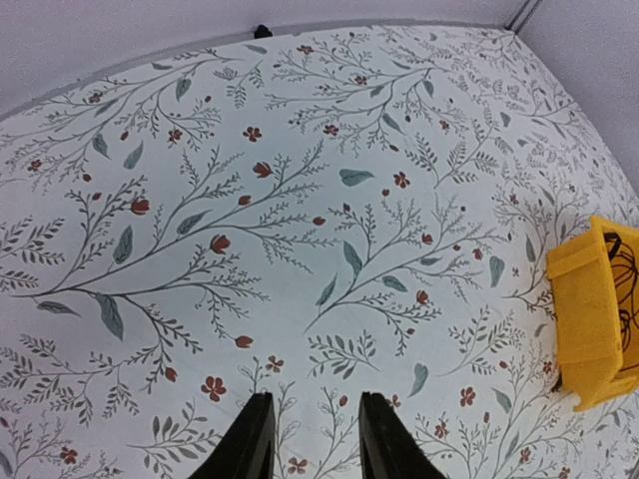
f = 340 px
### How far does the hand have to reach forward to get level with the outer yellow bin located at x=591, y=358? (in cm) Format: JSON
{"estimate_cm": 9.0}

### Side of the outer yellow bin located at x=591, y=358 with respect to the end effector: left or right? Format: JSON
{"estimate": "right"}

